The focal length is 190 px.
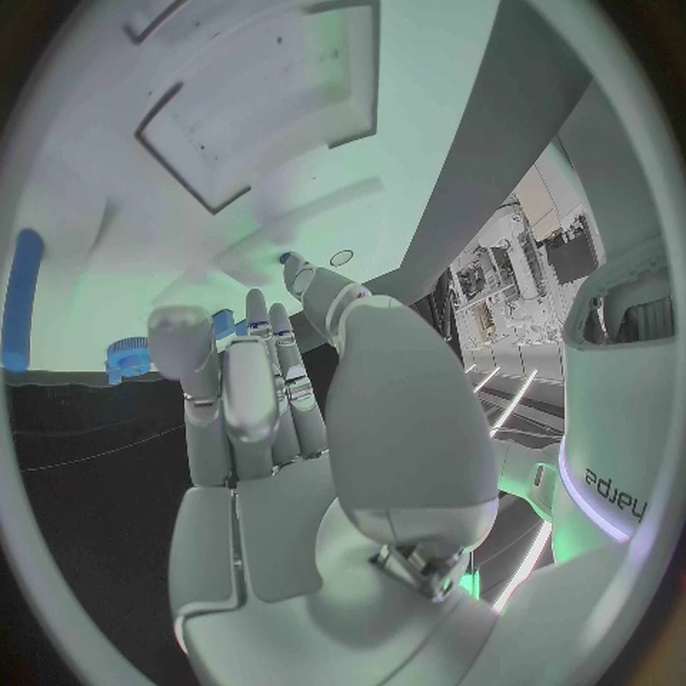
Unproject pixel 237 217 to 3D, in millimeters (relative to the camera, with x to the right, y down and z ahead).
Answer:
(-50, -51, 83)

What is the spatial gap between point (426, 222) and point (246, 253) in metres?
0.162

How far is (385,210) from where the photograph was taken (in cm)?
12.7

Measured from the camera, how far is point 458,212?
0.528 ft

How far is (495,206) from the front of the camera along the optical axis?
16.9 centimetres

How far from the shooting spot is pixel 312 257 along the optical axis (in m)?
0.144

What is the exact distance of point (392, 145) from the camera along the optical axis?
0.077m

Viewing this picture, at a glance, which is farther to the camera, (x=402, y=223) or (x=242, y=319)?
(x=242, y=319)

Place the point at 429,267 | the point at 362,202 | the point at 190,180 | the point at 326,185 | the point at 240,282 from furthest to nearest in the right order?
the point at 429,267, the point at 240,282, the point at 362,202, the point at 326,185, the point at 190,180

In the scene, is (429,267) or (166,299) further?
(429,267)

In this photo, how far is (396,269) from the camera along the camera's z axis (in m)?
0.257

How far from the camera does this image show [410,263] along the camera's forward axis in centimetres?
25.6

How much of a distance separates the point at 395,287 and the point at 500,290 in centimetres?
322.0

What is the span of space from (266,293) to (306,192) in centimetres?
9.8

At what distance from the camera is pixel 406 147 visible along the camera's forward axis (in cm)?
7.9

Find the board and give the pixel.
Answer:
[172,187]

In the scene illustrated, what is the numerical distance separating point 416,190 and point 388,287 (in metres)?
0.215

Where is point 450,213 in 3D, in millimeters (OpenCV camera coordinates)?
(118, -106, 160)
